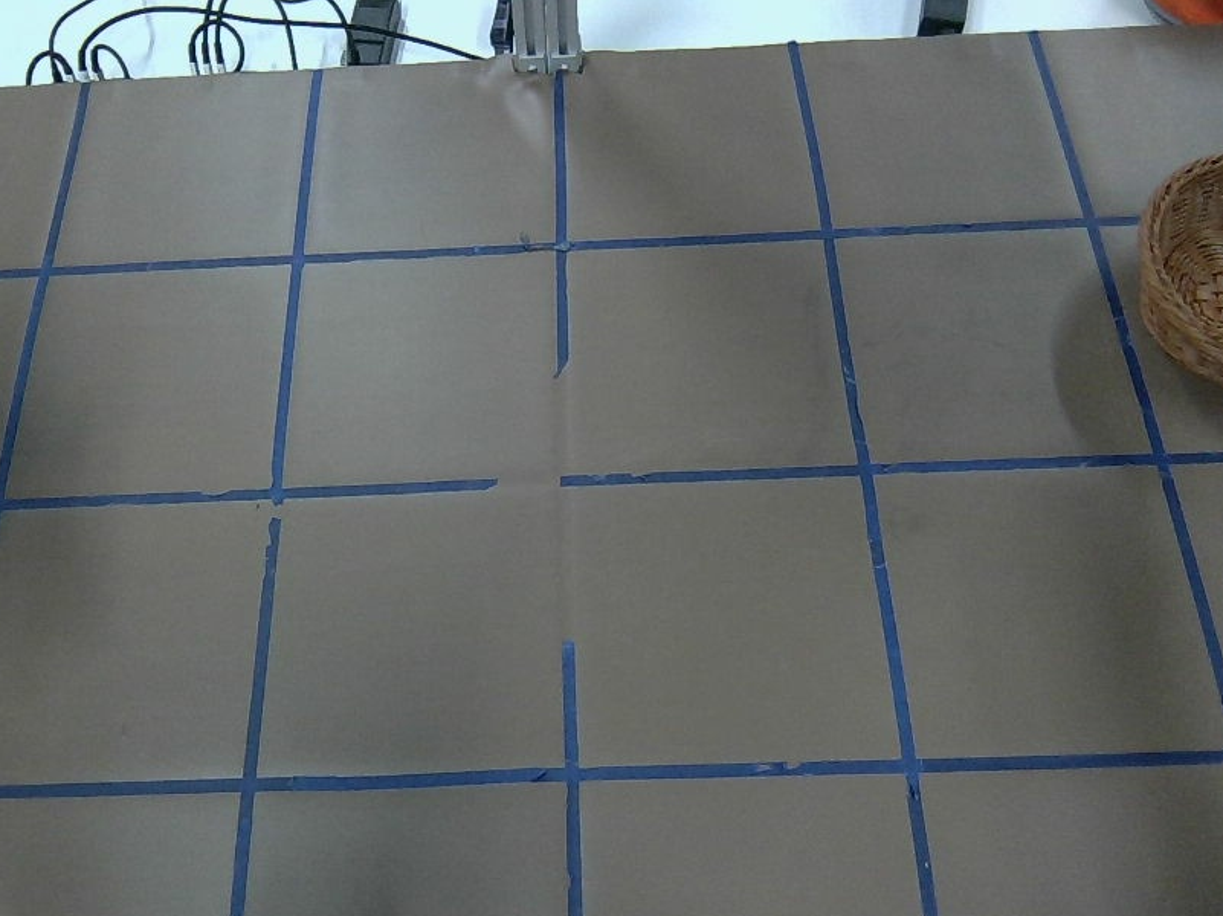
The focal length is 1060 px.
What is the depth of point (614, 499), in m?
0.874
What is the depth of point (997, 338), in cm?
91.3
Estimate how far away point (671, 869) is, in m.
0.755
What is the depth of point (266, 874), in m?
0.768
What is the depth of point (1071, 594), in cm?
82.4
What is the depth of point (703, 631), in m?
0.826
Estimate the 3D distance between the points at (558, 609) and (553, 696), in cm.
7.0
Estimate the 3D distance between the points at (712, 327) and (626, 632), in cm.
29.2
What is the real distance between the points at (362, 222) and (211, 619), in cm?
40.1
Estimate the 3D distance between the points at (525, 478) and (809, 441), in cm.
24.0
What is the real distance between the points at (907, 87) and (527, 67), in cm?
37.4
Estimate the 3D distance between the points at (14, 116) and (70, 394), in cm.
35.7
